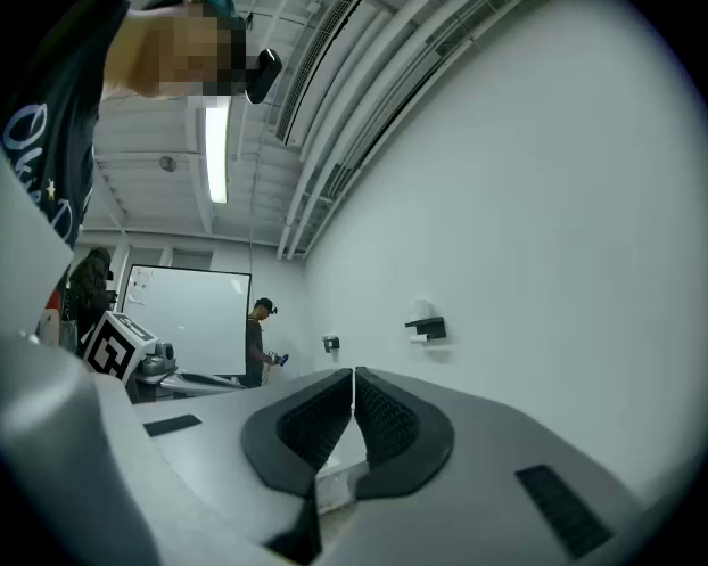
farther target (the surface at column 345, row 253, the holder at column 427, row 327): The surface at column 345, row 253
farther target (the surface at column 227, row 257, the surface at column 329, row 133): The surface at column 227, row 257
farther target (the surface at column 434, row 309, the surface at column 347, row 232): The surface at column 347, row 232
